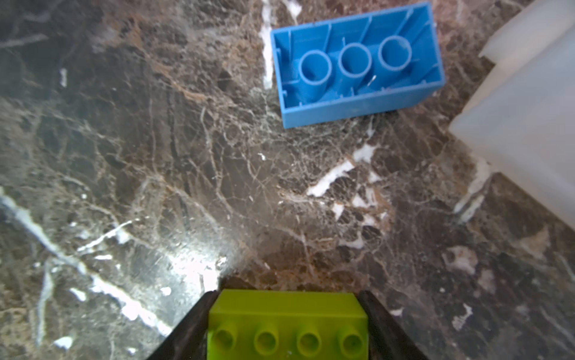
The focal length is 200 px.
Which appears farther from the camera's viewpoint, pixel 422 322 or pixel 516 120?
pixel 422 322

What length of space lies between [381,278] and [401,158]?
0.056 metres

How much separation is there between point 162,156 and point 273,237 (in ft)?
0.225

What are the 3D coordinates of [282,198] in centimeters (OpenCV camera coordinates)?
(-0.1, 0.6, 10.1)

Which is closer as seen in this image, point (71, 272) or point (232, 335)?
point (232, 335)

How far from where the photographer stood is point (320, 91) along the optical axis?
0.087 m

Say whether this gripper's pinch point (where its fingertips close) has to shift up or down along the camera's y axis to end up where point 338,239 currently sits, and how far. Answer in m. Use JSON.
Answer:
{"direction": "up", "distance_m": 0.026}

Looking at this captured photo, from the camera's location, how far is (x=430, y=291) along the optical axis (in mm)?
97

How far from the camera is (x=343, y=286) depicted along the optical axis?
0.323 feet

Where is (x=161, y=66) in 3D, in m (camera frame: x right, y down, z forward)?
(-0.064, -0.058, 0.105)

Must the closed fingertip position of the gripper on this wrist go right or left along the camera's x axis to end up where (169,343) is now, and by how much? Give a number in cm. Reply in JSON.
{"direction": "left", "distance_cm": 3.6}

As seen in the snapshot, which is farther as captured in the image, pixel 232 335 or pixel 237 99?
pixel 237 99

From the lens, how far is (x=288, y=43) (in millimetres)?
84

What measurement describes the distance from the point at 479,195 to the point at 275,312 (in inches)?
4.29

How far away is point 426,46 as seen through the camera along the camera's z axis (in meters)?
0.081

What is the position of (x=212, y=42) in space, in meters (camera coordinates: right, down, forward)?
(-0.038, -0.070, 0.105)

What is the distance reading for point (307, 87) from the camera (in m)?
0.083

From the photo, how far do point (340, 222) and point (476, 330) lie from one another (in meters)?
0.080

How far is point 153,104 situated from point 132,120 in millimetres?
13

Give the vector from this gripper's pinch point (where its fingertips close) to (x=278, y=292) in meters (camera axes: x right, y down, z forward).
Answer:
(-0.002, -0.005, -0.001)

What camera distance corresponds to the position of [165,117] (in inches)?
4.10

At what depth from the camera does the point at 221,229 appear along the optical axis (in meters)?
0.101

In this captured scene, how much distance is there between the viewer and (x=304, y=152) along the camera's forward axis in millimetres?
102

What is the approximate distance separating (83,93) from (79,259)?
0.264 ft

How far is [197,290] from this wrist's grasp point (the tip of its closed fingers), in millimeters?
43
